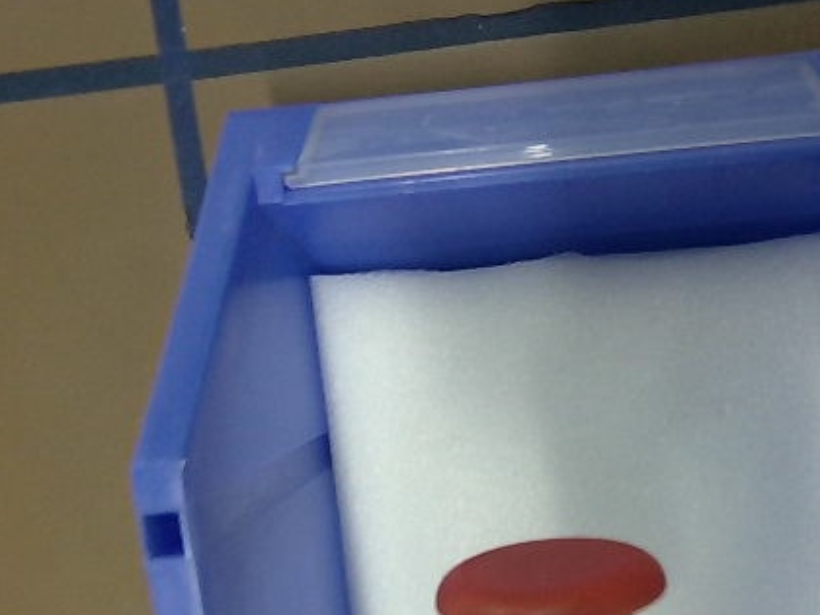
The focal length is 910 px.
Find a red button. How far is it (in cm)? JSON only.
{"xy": [559, 598], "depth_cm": 14.5}
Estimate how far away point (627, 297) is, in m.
0.292
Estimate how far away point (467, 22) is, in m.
0.311
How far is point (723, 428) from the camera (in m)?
0.296
